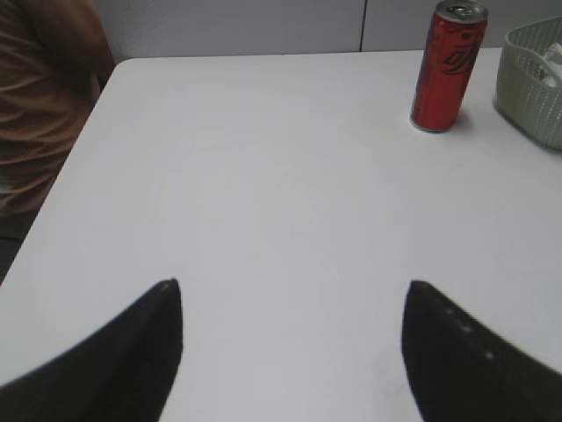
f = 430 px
sideways move to the red drink can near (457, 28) (centimeters; positive means right):
17
Cam view up-or-down from the gripper's centerline for the red drink can:
up
camera range to the red drink can (centimeters):
44
